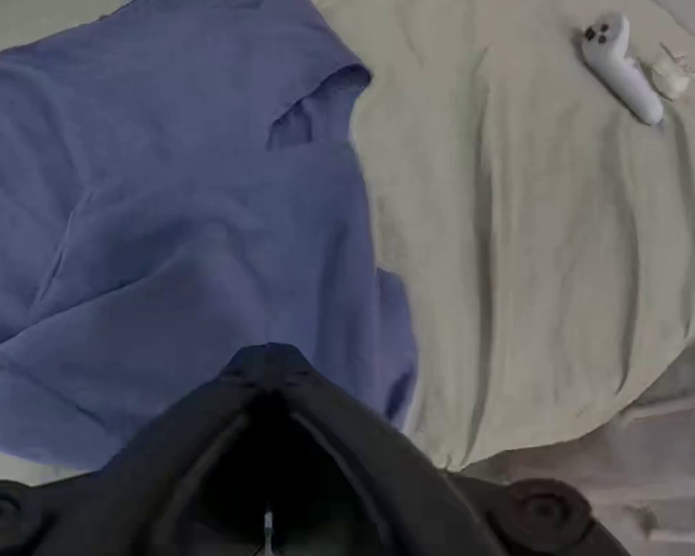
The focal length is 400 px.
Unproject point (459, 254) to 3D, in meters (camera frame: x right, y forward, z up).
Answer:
(0.065, 0.229, 0.011)

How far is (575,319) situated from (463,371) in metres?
0.08

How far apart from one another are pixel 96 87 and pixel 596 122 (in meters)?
0.43

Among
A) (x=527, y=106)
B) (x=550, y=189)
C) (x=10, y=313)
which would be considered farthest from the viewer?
(x=527, y=106)

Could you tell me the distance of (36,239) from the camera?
20.3cm

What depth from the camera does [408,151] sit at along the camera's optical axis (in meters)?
0.26

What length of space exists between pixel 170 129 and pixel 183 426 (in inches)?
9.16

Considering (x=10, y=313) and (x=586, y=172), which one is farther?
(x=586, y=172)

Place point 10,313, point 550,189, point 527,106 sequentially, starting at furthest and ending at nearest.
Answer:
point 527,106 > point 550,189 > point 10,313

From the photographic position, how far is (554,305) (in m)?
0.22

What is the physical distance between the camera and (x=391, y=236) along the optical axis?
231mm

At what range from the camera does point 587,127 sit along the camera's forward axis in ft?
0.93

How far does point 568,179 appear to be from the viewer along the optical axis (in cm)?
25.9

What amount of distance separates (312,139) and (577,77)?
0.898 ft

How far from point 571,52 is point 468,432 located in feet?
1.23

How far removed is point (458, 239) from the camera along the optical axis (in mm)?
234

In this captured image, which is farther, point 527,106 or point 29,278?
point 527,106

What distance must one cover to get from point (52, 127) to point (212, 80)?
13.9 cm

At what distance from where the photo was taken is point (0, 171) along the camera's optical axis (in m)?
0.22

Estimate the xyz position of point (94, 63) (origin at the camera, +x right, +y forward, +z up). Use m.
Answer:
(-0.225, 0.269, 0.187)

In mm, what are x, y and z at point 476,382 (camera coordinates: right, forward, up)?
(67, 199, -55)

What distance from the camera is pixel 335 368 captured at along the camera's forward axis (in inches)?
7.29

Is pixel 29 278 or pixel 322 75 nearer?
pixel 29 278
